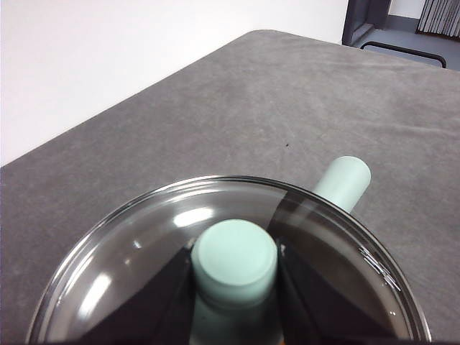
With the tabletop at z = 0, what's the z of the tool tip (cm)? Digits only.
18

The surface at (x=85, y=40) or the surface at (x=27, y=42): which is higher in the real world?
surface at (x=27, y=42)

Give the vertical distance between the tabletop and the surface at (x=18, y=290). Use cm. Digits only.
0

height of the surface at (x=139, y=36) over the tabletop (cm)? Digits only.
9

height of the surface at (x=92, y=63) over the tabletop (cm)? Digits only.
7

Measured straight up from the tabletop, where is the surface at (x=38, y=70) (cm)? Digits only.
9

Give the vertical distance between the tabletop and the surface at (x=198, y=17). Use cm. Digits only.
8

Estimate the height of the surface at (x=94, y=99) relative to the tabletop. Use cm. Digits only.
2

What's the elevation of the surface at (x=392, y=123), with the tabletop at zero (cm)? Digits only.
0

